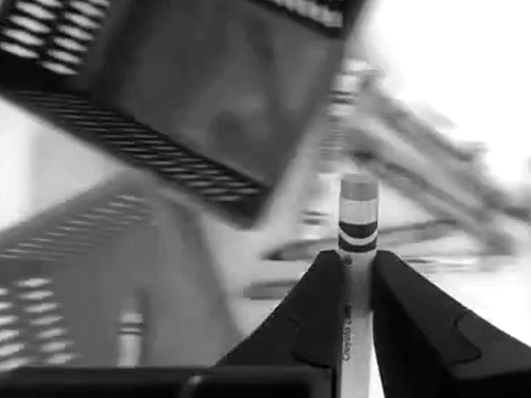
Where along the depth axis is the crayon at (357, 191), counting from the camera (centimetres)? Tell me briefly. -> Estimated at 10 cm.
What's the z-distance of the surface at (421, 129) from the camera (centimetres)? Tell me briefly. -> Approximately 22 cm.
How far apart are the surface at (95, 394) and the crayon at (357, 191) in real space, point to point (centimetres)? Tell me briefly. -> That's roughly 7 cm.
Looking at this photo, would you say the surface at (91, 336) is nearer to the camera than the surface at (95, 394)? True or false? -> False
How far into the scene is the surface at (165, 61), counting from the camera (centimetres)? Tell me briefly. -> The camera is 26 cm from the surface at (165, 61).
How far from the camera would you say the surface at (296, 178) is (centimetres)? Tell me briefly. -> 24 cm from the camera.
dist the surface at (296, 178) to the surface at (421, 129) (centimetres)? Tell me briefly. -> Around 7 cm, point to point.
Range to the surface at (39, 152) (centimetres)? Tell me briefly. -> 28 cm, roughly.
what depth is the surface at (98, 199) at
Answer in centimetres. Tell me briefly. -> Looks like 20 cm.
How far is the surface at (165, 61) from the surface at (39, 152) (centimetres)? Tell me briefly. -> 9 cm
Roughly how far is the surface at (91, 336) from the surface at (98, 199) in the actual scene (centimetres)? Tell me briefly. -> My estimate is 10 cm.
